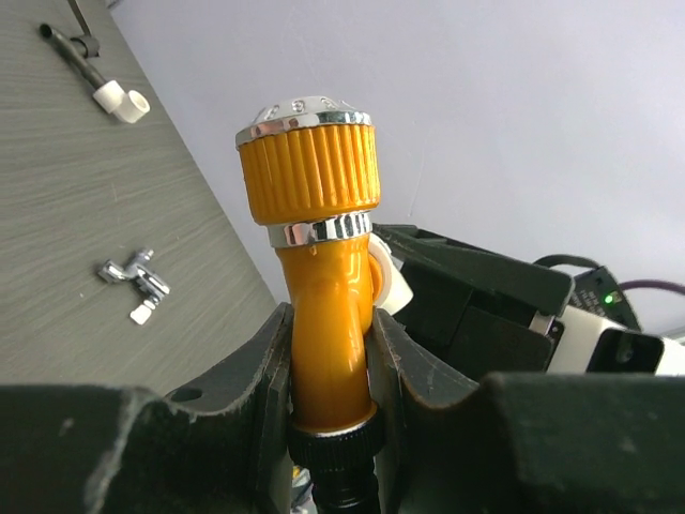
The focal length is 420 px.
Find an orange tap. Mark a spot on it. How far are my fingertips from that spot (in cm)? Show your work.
Where the fingertips would meet: pixel (333, 310), depth ≈ 14.9 cm
Orange tap: pixel (307, 149), depth ≈ 10.6 cm
Forward = object depth − fingertip depth = 10.6 − 14.9 = -4.3 cm
Right of the fingertips ≈ -0.6 cm
Down from the fingertips ≈ -4.6 cm
Total distance = √(forward² + right² + down²) = √((-4.3)² + (-0.6)² + (-4.6)²) = 6.3 cm
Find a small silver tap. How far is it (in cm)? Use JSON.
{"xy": [136, 272], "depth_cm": 50.5}
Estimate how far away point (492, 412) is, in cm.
3.7
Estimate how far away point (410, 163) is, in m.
0.75
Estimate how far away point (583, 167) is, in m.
0.71
